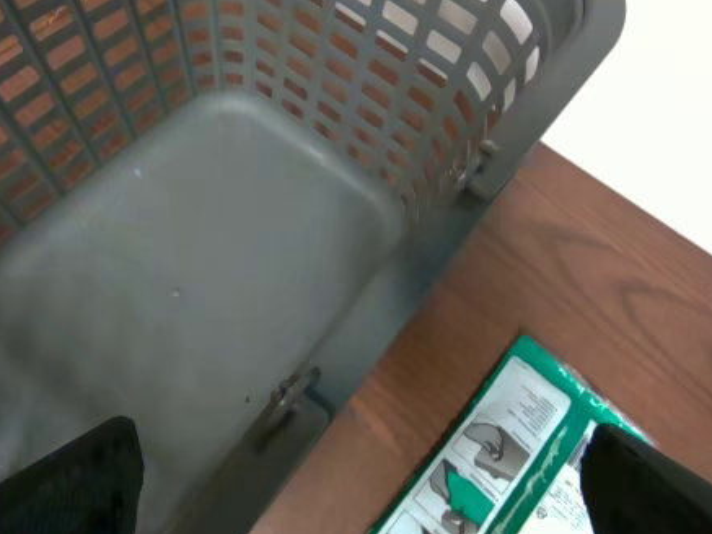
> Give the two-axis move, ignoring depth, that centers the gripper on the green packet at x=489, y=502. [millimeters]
Right by 92 mm / down by 260 mm
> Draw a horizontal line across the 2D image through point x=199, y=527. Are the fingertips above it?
Yes
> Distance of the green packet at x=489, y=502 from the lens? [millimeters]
393 mm
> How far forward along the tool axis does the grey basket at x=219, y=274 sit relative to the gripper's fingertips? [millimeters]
320 mm
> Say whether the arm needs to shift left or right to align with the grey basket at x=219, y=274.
Left
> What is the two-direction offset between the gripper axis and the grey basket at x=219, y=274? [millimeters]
Left by 122 mm / down by 129 mm
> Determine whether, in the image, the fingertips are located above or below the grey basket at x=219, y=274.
Below
